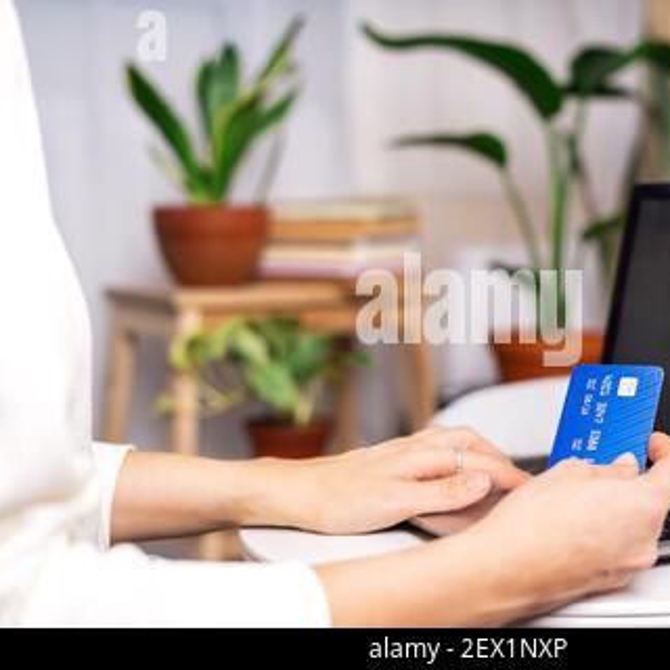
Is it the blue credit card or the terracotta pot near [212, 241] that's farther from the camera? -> The terracotta pot.
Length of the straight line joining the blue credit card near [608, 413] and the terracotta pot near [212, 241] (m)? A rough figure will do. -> 1.4 m.
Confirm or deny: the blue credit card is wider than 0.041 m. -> Yes.
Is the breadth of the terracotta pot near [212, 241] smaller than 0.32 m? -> Yes.
